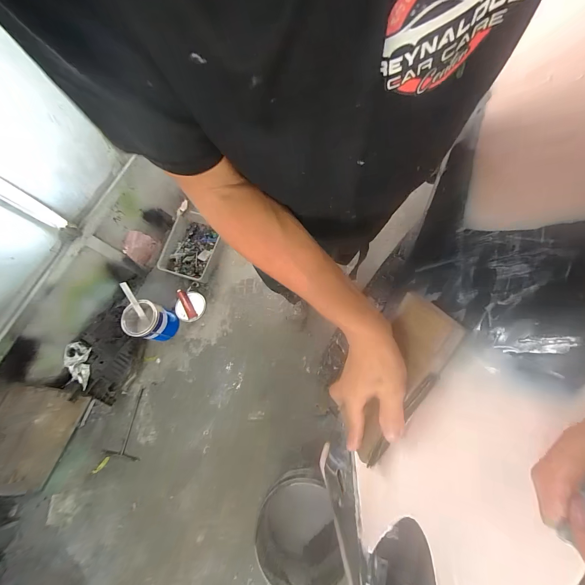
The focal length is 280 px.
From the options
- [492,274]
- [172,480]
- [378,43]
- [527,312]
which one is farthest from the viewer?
[172,480]

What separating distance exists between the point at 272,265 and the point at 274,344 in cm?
114.8

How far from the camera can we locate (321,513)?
3.238ft

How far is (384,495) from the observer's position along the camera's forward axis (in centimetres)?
33.0

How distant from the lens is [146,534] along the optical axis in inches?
48.11

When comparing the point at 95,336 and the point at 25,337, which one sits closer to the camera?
the point at 25,337

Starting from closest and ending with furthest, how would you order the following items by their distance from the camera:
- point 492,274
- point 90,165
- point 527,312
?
point 527,312, point 492,274, point 90,165

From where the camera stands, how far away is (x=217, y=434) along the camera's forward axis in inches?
52.50

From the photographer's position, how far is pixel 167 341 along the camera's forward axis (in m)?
1.497

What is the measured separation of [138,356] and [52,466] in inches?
24.05

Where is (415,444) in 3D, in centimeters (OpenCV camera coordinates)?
(13.6, 16.8, 30.5)

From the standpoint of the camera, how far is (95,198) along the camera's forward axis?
1196mm

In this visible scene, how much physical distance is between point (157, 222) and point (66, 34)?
1685mm

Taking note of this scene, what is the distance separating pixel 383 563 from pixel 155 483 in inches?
49.74

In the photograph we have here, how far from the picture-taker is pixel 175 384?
1.420m

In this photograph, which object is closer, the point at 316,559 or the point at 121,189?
the point at 316,559

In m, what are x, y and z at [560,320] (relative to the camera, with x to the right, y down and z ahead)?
(0.210, 0.022, 0.217)

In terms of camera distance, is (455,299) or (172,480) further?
(172,480)

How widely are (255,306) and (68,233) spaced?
0.860 metres

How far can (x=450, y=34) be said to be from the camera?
173mm

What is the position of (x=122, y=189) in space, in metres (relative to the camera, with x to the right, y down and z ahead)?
(-0.834, -0.508, 1.362)

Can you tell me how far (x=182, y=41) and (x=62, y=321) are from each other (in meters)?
1.507

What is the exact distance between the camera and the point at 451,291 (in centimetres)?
31.0
